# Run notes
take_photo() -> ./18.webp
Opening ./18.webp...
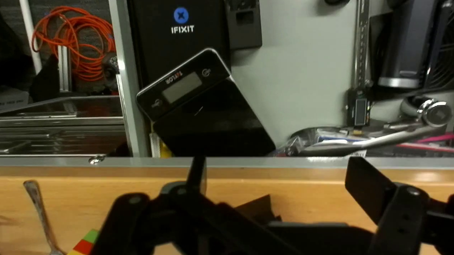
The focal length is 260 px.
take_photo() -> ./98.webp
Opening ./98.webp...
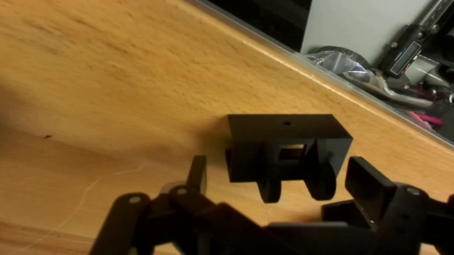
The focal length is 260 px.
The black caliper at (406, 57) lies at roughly 0.318 m from the camera.
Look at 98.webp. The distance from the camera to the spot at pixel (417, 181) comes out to 0.242 m.
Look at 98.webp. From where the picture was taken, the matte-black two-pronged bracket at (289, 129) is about 0.165 m away.
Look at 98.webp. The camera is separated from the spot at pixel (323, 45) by 0.315 m.
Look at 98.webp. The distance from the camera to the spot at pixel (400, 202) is 0.103 m.
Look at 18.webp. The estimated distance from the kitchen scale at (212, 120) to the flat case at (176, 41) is 0.128 m.
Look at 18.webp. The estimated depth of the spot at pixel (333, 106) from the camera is 0.417 m.
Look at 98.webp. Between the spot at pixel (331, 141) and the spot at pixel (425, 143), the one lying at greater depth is the spot at pixel (425, 143).
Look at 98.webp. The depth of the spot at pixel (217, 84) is 0.164 m.
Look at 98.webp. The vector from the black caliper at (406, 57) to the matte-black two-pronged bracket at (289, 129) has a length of 0.250 m.
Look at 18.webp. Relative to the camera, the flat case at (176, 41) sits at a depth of 0.387 m.
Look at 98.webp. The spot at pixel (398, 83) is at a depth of 0.341 m.
